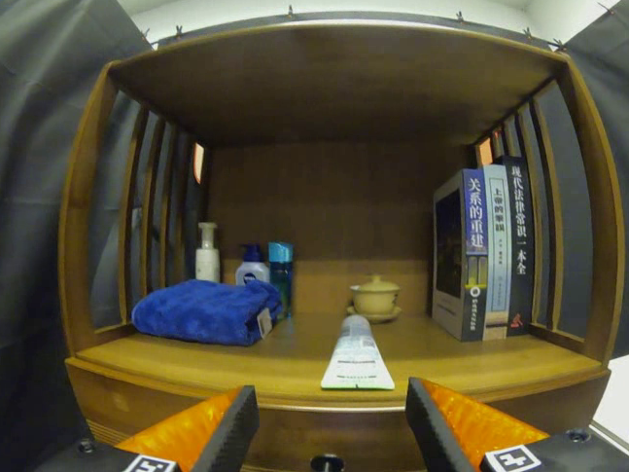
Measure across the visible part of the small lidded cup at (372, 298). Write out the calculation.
Physical size ~ 7.5 cm
Edges: (351, 296), (398, 302)
Apparent size = sqrt((398 - 351)**2 + (302 - 296)**2) = 47 px
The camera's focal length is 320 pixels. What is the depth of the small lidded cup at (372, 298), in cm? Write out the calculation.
Depth = focal length * physical size / apparent size = 320 * 7.5 / 47 = 51.1 cm
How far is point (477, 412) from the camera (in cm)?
10.4
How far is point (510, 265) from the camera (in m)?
0.358
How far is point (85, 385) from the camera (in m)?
0.225
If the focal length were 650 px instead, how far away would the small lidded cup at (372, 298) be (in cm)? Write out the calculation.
Depth = focal length * physical size / apparent size = 650 * 7.5 / 47 = 103.7 cm
